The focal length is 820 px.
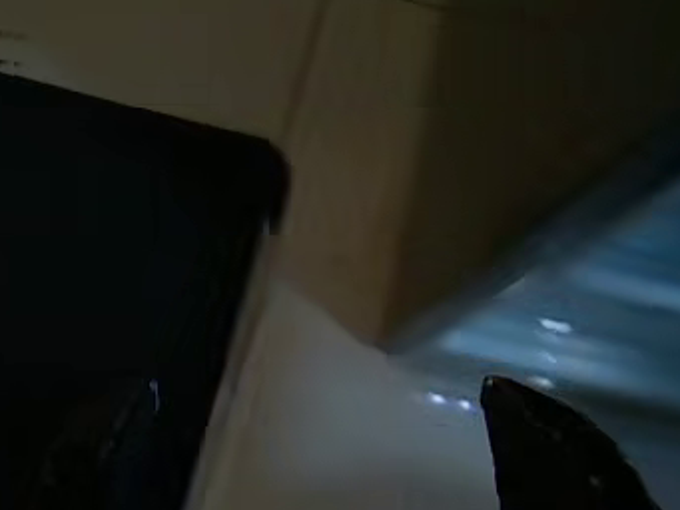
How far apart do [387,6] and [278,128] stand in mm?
170

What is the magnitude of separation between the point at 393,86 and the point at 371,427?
0.328 meters

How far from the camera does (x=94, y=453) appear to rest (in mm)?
84

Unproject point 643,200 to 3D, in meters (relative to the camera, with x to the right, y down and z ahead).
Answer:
(0.107, -0.019, 0.298)

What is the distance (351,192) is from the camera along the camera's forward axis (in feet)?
2.511

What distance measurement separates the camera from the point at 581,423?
0.095 m

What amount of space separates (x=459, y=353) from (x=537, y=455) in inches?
23.05

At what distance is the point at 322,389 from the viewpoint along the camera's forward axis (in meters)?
0.709

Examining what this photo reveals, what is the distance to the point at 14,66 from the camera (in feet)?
2.591

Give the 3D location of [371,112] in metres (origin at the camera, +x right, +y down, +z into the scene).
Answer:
(0.029, -0.134, 0.792)

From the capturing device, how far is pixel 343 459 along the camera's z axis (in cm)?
69.4

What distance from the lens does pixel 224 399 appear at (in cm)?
69.7

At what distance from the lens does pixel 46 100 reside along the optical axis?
2.541 ft

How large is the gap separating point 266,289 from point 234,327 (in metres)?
0.046

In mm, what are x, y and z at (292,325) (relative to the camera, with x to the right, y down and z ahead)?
(-43, 64, 722)

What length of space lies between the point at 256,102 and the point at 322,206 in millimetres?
121

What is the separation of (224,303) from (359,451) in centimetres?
17.7

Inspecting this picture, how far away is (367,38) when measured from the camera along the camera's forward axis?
2.676 ft
